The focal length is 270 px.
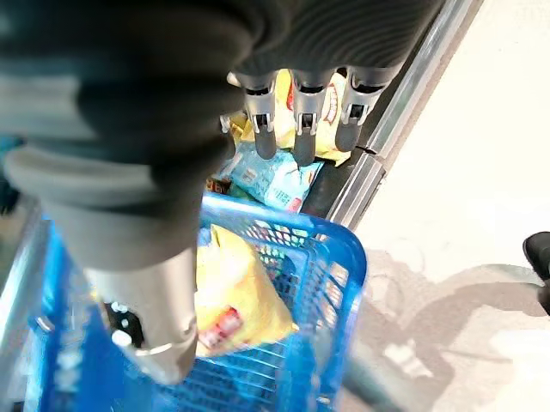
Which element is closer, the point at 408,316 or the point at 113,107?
the point at 113,107

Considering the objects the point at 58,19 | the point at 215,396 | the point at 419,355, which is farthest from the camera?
the point at 419,355

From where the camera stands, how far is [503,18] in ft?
1.911

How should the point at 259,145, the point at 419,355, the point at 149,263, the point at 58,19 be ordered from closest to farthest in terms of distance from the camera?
1. the point at 58,19
2. the point at 149,263
3. the point at 259,145
4. the point at 419,355

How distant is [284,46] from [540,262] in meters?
0.703

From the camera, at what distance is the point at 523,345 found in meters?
0.523

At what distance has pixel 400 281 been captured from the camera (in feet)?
1.910

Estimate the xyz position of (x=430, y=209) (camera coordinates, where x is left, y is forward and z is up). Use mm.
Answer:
(-359, 580, 20)

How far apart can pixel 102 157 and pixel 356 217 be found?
1.760 feet

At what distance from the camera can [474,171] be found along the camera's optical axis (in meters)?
0.571

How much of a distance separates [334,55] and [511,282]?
690mm

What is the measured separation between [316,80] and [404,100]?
51.7 cm

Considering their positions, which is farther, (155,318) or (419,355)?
(419,355)

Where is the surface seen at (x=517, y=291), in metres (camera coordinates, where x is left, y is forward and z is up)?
(-0.511, 0.539, -0.145)

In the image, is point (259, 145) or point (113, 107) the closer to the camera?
point (113, 107)

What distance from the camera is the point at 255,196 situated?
20.83 inches

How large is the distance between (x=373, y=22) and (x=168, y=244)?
7.4 cm

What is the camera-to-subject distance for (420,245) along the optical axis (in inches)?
22.85

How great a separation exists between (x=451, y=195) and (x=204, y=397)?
60.5 cm

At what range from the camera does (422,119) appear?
1.984 ft

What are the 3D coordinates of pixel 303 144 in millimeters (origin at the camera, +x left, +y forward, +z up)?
(-29, 192, 53)

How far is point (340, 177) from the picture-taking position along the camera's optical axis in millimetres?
538

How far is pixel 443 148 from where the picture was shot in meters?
0.592
